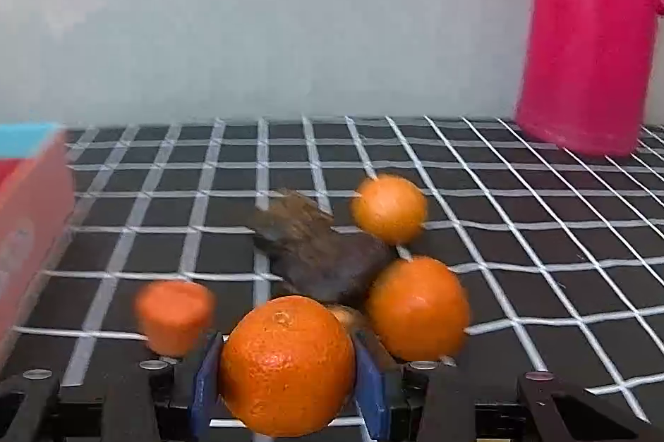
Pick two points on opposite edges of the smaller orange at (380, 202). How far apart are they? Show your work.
Physical span ≈ 4.3 cm
Edge pixels: (356, 189), (423, 226)
Span in the image = √((423 − 356)² + (226 − 189)²) = 77 px
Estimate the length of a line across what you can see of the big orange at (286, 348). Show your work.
Physical span ≈ 3.6 cm
Edge pixels: (284, 296), (291, 437)
Span in the image = √((291 − 284)² + (437 − 296)²) = 141 px
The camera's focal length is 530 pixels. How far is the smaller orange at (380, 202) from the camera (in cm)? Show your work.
Depth = focal length × physical span / span in the image = 530 × 4.3 / 77 = 29.6 cm
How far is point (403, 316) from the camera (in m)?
0.20
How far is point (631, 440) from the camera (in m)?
0.06
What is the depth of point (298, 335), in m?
0.12
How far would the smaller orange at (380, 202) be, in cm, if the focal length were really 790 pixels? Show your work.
Depth = focal length × physical span / span in the image = 790 × 4.3 / 77 = 44.1 cm
